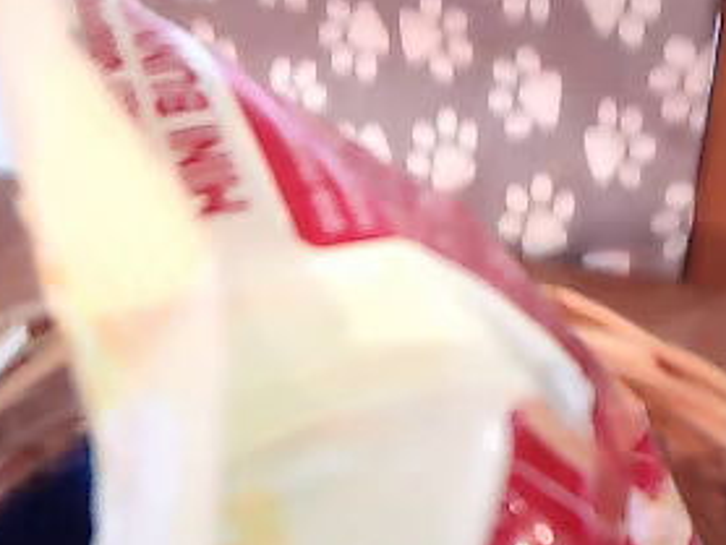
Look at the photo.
| the spot at pixel x=390, y=431 observed depth | 8 cm |
| the spot at pixel x=267, y=535 range from camera | 7 cm |
| the spot at pixel x=395, y=293 depth value | 8 cm |
| closer: the spot at pixel x=581, y=105 or the spot at pixel x=489, y=303 | the spot at pixel x=489, y=303 |
| deeper object, the spot at pixel x=534, y=499 vs the spot at pixel x=680, y=285 | the spot at pixel x=680, y=285 |
| the spot at pixel x=581, y=105–the spot at pixel x=680, y=285 distance | 8 cm |
